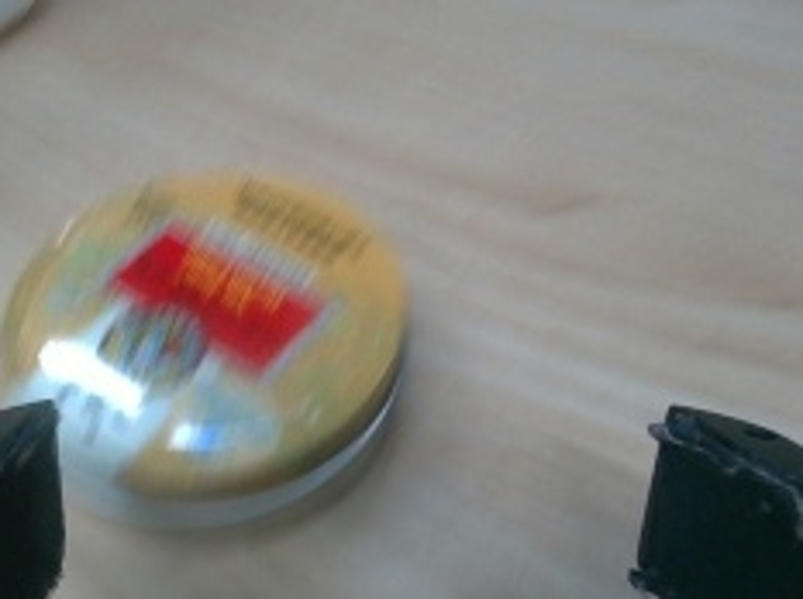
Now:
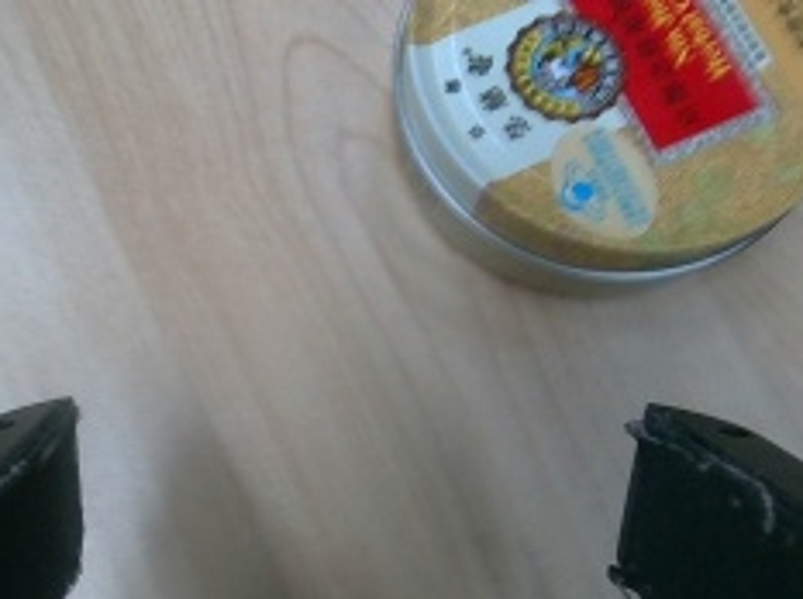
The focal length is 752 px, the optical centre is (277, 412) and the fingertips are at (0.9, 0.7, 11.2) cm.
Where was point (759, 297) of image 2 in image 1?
[444, 446]
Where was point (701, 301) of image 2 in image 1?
[397, 473]
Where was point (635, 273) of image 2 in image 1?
[306, 476]
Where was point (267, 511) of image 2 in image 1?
out of view
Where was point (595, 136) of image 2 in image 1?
[199, 388]
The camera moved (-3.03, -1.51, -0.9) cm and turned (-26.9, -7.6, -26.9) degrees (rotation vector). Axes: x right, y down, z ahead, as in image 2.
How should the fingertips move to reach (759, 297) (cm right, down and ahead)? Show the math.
In image 1: (444, 446)
Lens distortion: small
With the camera's turn undone = (444, 446) rotated by (26.9, 7.6, 26.9) degrees = (616, 191)
Shift in x = 616 − 759 = -143 px
Pixels from centre = 616 − 277 = 339 px
Depth = (focal length × move right − pixels from centre × move ahead) ÷ shift = (752 × (-3.03) − 339 × (-0.9)) ÷ (-143) = (-2278.56 − (-305.1)) ÷ (-143) = -1973.46 ÷ (-143) = 13.8 cm
Right of the camera = (x − centre x) × depth ÷ focal length = (759 − 277) × 13.8 ÷ 752 = 8.8 cm
Down from the camera = (y − centre y) × depth ÷ focal length = (297 − 412) × 13.8 ÷ 752 = -2.1 cm
From the fingertips = (right, down, depth) − fingertips = (8.8, -2.1, 13.8) − (0.9, 0.7, 11.2) = (7.9, -2.8, 2.6) cm
Would the fingertips close on that exact spot? no
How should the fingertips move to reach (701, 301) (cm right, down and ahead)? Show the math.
In image 1: (397, 473)
Lens distortion: small
With the camera's turn undone = (397, 473) rotated by (26.9, 7.6, 26.9) degrees = (553, 194)
Shift in x = 553 − 701 = -148 px
Pixels from centre = 553 − 277 = 276 px
Depth = (focal length × move right − pixels from centre × move ahead) ÷ shift = (752 × (-3.03) − 276 × (-0.9)) ÷ (-148) = (-2278.56 − (-248.4)) ÷ (-148) = -2030.16 ÷ (-148) = 13.7 cm
Right of the camera = (x − centre x) × depth ÷ focal length = (701 − 277) × 13.7 ÷ 752 = 7.7 cm
Down from the camera = (y − centre y) × depth ÷ focal length = (301 − 412) × 13.7 ÷ 752 = -2.0 cm
From the fingertips = (right, down, depth) − fingertips = (7.7, -2.0, 13.7) − (0.9, 0.7, 11.2) = (6.8, -2.7, 2.5) cm
Would the fingertips close on that exact spot? no
